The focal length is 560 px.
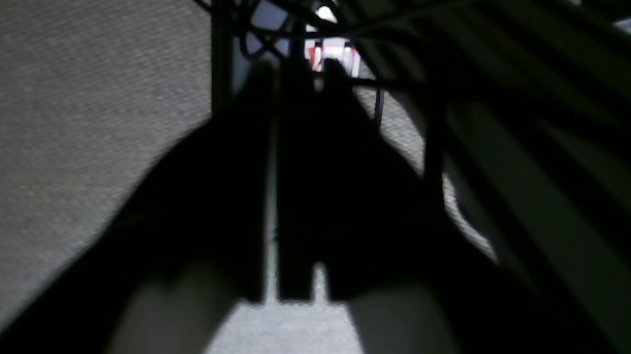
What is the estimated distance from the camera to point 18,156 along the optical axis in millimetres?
659

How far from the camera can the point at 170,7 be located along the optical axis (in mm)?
590

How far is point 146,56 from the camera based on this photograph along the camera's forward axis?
2.011 ft

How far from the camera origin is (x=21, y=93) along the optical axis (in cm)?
61.9

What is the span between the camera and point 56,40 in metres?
0.594

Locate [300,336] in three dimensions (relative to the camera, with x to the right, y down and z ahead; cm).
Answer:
(-2.5, 23.9, 85.3)

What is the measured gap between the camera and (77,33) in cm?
59.2

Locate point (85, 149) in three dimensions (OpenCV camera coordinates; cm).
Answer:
(-27.7, -3.4, 66.4)

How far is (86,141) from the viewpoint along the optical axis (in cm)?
65.9

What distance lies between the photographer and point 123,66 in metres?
0.617

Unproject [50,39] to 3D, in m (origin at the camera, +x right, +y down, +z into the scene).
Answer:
(-0.288, -0.149, 0.592)

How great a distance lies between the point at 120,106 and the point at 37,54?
4.06 inches

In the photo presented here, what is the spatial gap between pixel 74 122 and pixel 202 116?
14.9 centimetres

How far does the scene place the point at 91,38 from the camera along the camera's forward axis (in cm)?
59.7
